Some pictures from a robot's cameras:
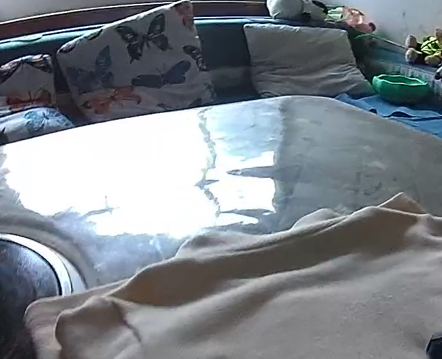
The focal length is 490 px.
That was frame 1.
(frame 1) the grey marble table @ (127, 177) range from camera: 43.5 centimeters
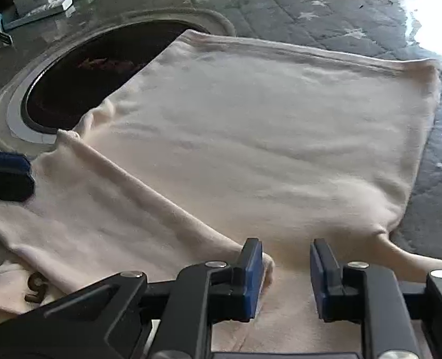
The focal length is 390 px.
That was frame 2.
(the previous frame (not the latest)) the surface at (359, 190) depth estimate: 41.3 centimeters
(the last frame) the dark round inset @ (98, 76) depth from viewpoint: 41.3 centimeters
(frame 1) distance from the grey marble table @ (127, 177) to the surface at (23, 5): 238.0 centimeters
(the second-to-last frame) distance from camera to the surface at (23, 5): 236.1 centimeters
